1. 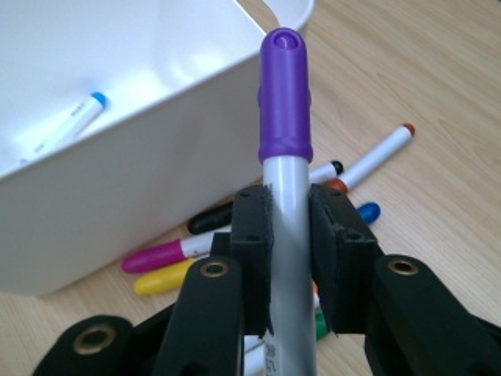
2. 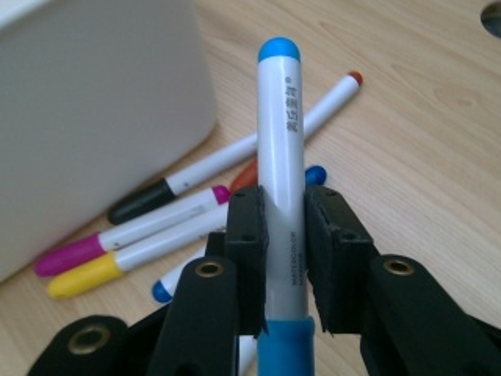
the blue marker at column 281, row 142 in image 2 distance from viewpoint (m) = 0.109
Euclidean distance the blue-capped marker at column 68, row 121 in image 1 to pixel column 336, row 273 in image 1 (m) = 0.303
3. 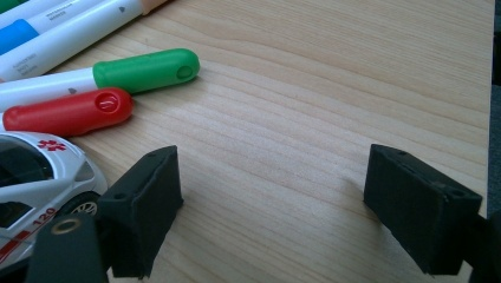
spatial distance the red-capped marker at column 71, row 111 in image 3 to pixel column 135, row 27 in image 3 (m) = 0.077
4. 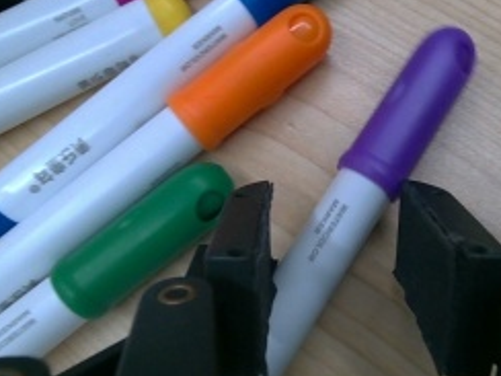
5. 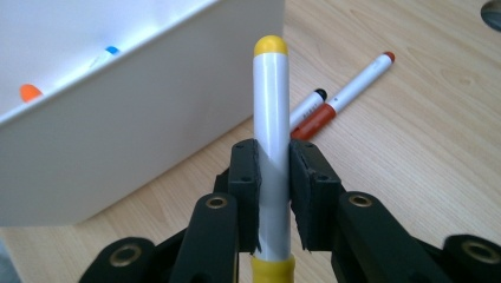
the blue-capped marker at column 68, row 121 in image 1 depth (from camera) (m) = 0.305
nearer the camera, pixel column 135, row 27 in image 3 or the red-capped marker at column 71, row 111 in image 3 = red-capped marker at column 71, row 111 in image 3
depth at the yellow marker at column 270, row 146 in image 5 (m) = 0.101
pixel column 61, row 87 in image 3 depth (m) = 0.114
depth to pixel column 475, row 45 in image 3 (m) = 0.151
